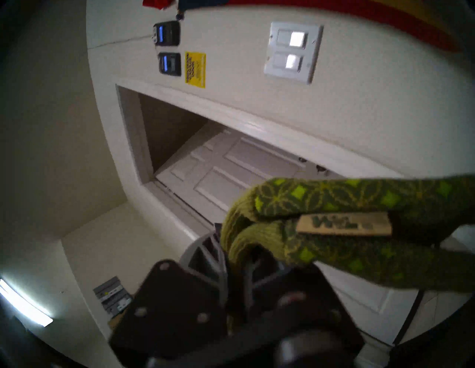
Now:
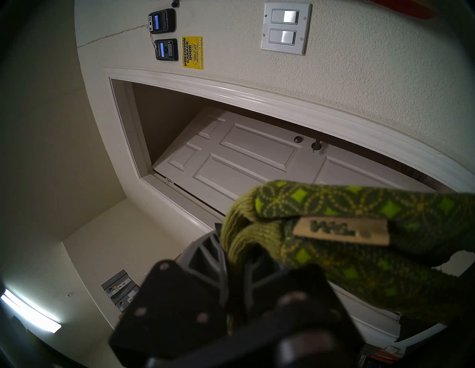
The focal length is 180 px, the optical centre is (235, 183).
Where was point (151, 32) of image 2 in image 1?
[156, 44]
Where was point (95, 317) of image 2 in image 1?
[86, 316]
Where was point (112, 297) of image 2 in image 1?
[103, 303]
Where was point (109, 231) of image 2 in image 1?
[107, 234]
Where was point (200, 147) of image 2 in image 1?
[204, 159]
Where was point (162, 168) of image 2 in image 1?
[164, 177]
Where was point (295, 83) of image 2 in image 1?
[298, 113]
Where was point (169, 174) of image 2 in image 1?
[170, 184]
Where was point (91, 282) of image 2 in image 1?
[85, 284]
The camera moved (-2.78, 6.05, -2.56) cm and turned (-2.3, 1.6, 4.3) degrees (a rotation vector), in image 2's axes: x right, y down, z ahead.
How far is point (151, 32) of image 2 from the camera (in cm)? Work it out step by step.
Match in image 1: (156, 44)
Lens distortion: too large to triangulate
Estimated depth ≈ 57.0 cm
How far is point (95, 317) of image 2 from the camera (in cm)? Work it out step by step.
Match in image 1: (86, 316)
Lens distortion: too large to triangulate
Estimated depth ≈ 170.5 cm
